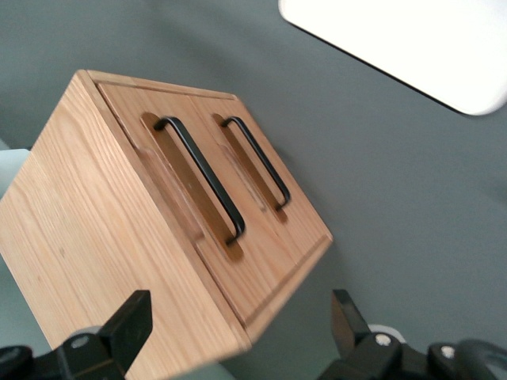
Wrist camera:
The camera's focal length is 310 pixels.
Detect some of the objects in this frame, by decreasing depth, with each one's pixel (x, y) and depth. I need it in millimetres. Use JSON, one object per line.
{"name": "white rectangular board", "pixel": [454, 52], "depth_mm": 423}
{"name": "wooden drawer cabinet", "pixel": [175, 192], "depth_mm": 313}

